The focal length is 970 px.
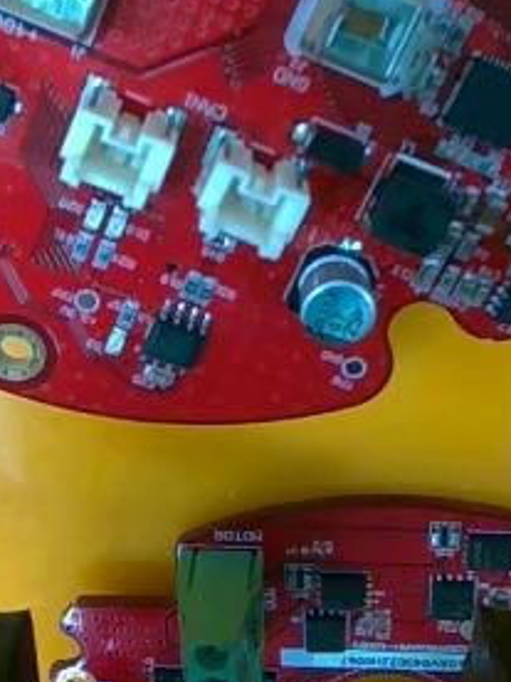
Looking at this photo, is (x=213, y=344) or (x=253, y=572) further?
(x=253, y=572)

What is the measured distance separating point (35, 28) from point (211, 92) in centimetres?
1.5

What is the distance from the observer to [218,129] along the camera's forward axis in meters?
0.078

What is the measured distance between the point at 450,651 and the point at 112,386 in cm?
6.6

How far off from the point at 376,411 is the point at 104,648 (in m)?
0.053

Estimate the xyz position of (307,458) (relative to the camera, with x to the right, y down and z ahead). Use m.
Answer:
(0.006, 0.013, 0.118)

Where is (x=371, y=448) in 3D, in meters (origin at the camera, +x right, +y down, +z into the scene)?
(0.013, 0.012, 0.116)

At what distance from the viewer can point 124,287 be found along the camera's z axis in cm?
8.6

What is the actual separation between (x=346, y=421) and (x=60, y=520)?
40mm

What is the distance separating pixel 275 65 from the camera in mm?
75

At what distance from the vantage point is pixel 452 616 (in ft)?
0.421

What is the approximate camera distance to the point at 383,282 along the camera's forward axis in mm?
86

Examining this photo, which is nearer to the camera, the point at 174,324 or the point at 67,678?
the point at 174,324

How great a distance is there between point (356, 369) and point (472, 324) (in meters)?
0.011

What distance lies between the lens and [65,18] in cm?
7.3

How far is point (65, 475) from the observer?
123mm

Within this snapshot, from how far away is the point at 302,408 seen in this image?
0.304 feet

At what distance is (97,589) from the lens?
5.39 inches

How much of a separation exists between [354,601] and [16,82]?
81 millimetres

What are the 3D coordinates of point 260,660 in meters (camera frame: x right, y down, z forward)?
(0.001, 0.040, 0.130)

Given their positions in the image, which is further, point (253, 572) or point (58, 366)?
point (253, 572)
